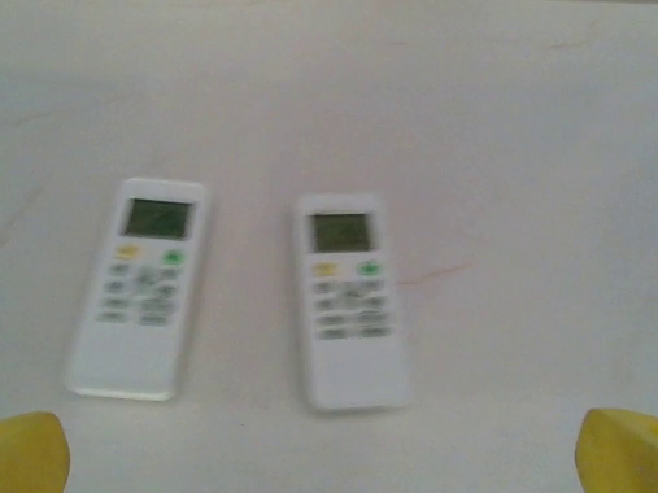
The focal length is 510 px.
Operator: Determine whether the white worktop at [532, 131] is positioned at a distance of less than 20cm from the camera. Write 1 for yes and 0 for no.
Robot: 0
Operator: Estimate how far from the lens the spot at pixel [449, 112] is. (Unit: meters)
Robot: 0.381m
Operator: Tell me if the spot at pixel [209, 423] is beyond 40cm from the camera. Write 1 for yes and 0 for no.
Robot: 0
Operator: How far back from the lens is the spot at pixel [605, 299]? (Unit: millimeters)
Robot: 314mm
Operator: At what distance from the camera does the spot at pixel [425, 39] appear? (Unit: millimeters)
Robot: 420mm
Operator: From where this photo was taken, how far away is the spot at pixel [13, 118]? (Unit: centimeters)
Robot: 33.8cm
